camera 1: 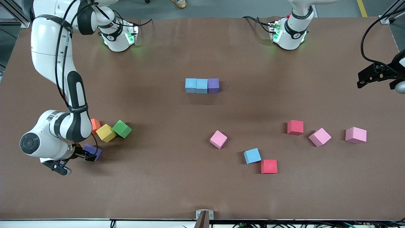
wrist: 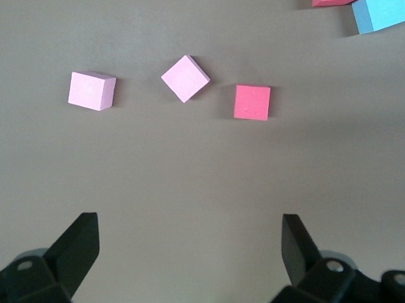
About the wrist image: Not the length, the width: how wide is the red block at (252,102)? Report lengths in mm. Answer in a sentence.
The breadth of the red block at (252,102) is about 60 mm.
